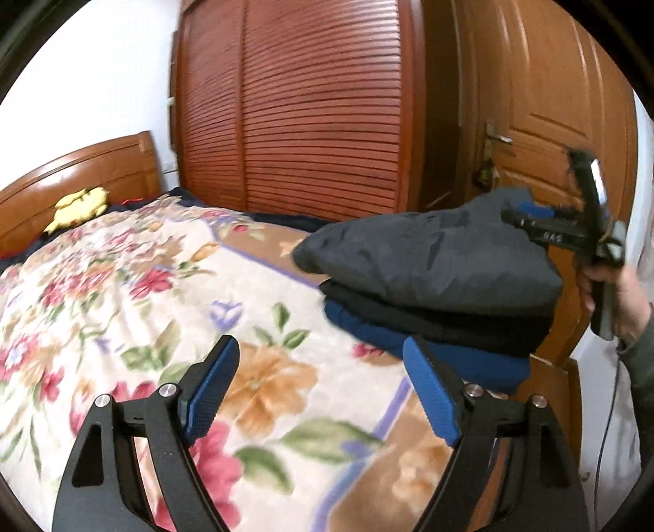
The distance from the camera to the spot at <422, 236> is 28 cm.
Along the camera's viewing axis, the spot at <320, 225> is 67 cm out.
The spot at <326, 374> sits 33 cm from the camera.
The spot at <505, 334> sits 23 cm from the camera.
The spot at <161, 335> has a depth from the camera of 38 cm.
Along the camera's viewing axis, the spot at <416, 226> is 30 cm out.
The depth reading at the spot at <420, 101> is 42 cm.
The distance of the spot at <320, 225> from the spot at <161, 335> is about 48 cm.
